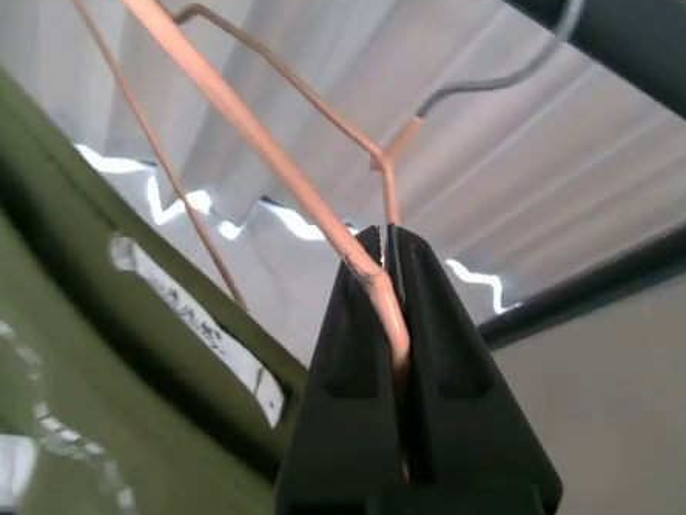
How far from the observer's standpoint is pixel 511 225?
1.445 meters

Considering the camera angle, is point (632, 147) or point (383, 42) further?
point (632, 147)

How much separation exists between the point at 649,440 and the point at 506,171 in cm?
69.6

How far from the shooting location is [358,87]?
3.288 feet

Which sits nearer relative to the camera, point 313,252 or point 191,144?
point 191,144

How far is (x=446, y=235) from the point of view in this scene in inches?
58.59

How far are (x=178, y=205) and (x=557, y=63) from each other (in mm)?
925

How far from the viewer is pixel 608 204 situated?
52.69 inches

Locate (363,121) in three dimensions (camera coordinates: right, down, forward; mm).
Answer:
(44, -298, 1096)

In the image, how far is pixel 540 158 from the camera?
117.3cm

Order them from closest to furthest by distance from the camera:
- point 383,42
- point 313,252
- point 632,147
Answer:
point 383,42 < point 632,147 < point 313,252

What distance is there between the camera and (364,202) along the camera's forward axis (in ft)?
4.485

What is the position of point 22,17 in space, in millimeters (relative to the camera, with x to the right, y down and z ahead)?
(-585, -438, 903)

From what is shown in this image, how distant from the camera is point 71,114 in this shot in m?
1.126

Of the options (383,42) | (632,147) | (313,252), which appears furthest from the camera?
(313,252)

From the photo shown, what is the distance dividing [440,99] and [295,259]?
0.604m

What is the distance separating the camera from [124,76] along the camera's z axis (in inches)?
39.76

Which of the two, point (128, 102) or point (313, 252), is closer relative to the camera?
point (128, 102)

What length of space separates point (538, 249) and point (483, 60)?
78.5cm

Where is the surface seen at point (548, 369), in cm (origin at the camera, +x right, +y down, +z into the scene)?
(56.9, 31.0, 138.5)

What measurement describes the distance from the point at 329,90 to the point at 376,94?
0.390ft

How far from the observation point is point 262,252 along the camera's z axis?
1358 millimetres

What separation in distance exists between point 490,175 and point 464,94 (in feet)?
0.841
